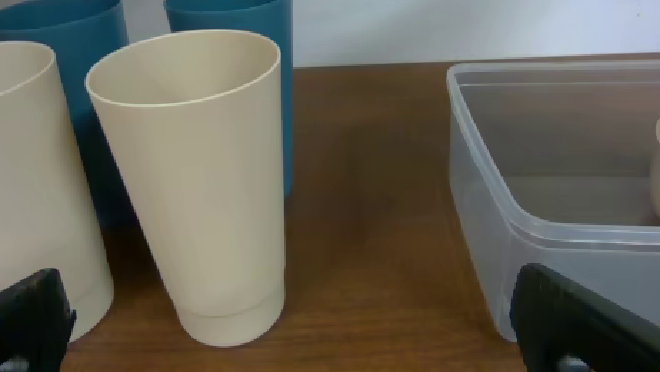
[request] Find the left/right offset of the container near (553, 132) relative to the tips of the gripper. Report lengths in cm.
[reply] 20.7 centimetres to the right
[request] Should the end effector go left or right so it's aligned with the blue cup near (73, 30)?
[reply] left
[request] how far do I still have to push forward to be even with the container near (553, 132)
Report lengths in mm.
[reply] 260 millimetres
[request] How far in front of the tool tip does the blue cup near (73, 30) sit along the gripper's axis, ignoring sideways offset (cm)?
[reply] 20.9 centimetres
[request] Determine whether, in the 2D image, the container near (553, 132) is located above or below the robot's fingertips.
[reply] above
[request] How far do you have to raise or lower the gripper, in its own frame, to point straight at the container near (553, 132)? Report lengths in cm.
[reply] 9.4 centimetres down
